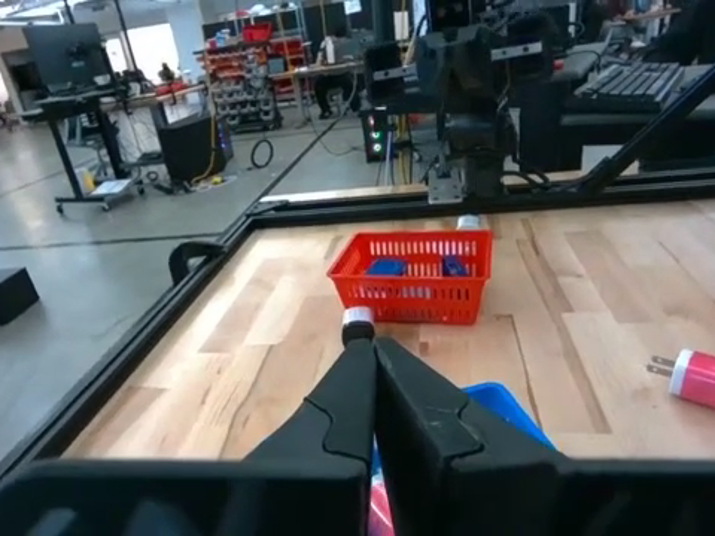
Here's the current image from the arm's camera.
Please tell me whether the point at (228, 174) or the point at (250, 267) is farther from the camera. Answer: the point at (228, 174)
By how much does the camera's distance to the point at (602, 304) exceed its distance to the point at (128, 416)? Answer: ~74 millimeters
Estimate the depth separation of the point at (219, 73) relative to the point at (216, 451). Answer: ~4616 millimeters
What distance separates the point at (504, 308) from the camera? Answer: ~481 millimeters
